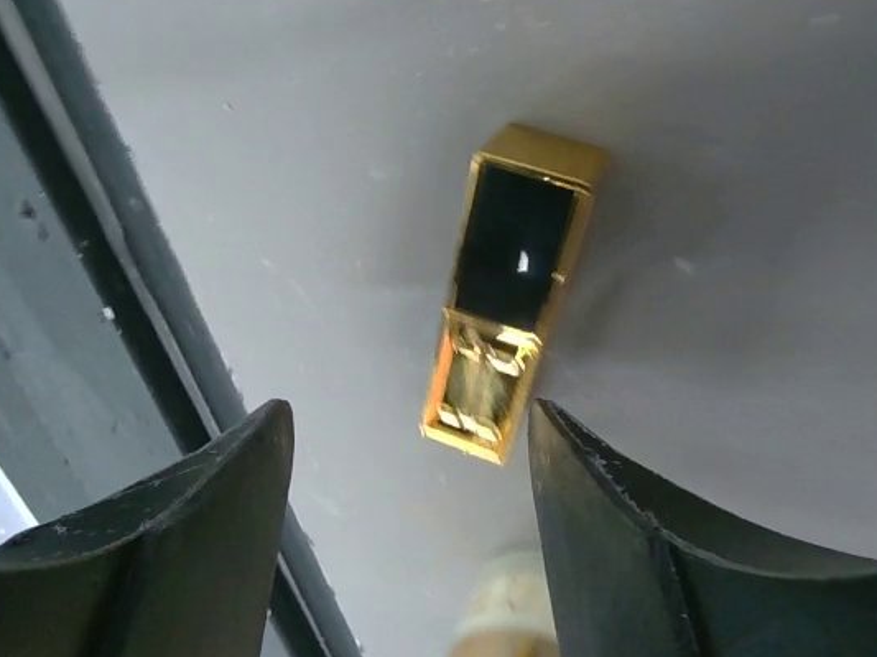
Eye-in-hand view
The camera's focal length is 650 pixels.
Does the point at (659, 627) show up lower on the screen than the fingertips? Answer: Yes
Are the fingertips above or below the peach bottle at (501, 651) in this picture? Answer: Above
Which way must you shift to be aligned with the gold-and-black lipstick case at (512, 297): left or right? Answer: Right
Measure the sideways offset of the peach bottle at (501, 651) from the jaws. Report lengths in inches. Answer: 0.9 in to the right
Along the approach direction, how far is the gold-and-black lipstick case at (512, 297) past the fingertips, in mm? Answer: 11 mm
